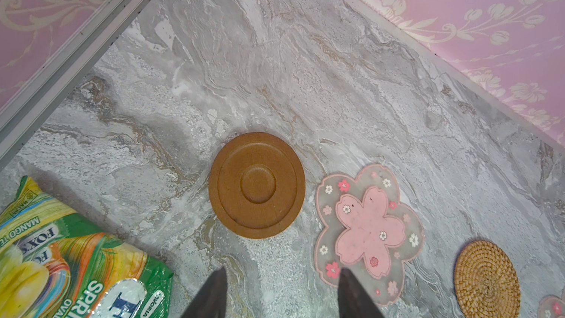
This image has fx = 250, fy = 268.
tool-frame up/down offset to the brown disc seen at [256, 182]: Down 3.2 inches
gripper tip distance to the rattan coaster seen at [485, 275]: 15.1 inches
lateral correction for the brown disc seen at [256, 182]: Left 1.1 inches
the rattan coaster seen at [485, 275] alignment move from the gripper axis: Right 10.7 inches; down 8.6 inches
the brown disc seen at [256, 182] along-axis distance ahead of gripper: 6.7 inches
